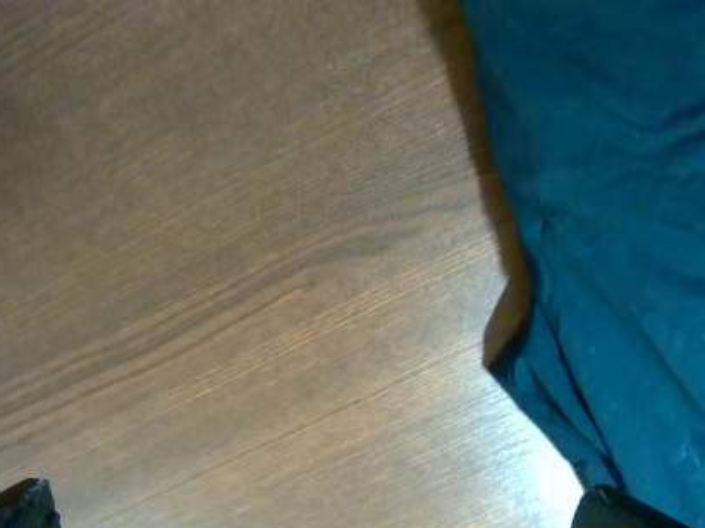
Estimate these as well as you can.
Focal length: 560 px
How far left/right must the TCP travel to sit in line with the navy cloth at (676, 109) (cm)?
I need to move sideways to line up with the navy cloth, and the move is 17.1 cm to the right.
As seen by the hand camera, should the hand move up or down to line up on the navy cloth?
In image space, the end effector points at the navy cloth after moving up.
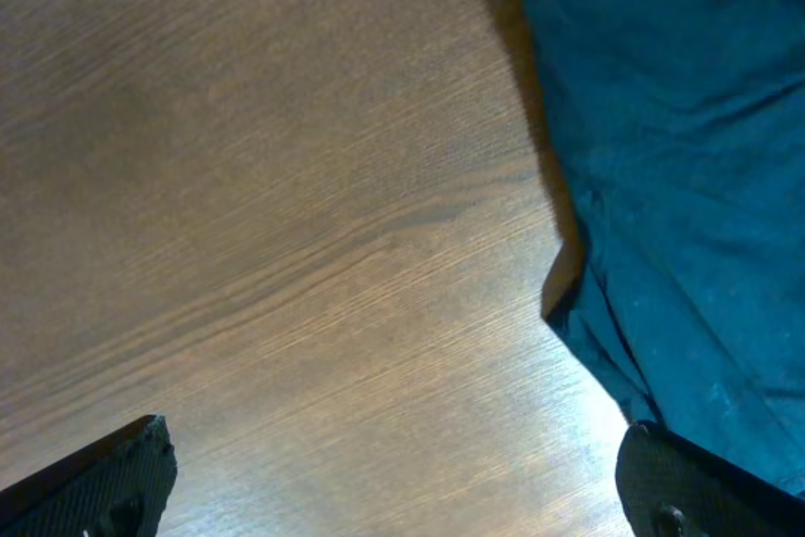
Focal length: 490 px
How far left/right must the TCP travel to sit in line with the navy cloth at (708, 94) (cm)?
I need to move sideways to line up with the navy cloth, and the move is 17.1 cm to the right.
As seen by the hand camera, should the hand move up or down to line up on the navy cloth?
In image space, the end effector points at the navy cloth after moving up.
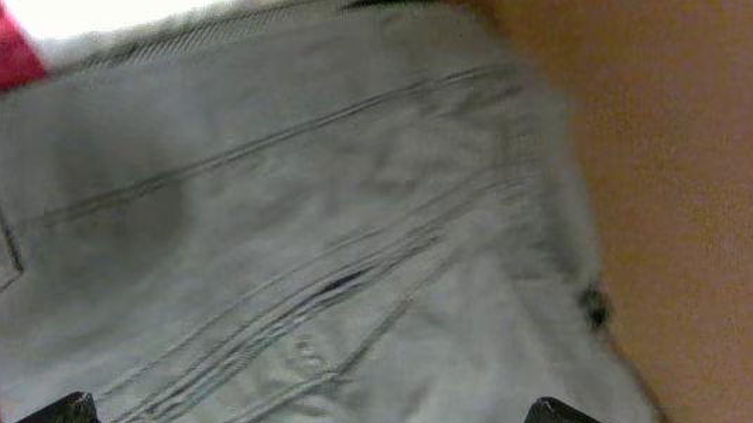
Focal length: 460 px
How far left/right must the TCP travel to sit in line with the grey garment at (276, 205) (cm)?
I need to move sideways to line up with the grey garment, and the move is 1.2 cm to the left.
As seen by the hand camera, should the hand move up or down to line up on the grey garment?
In image space, the end effector points at the grey garment after moving up.
